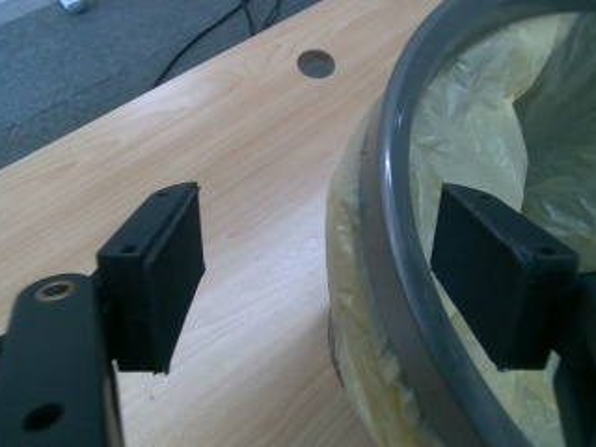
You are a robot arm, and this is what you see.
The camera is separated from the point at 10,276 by 0.384 metres.
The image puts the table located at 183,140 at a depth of 0.458 metres.
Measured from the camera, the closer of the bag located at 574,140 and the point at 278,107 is the bag located at 574,140.
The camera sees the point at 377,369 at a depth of 0.129 metres.
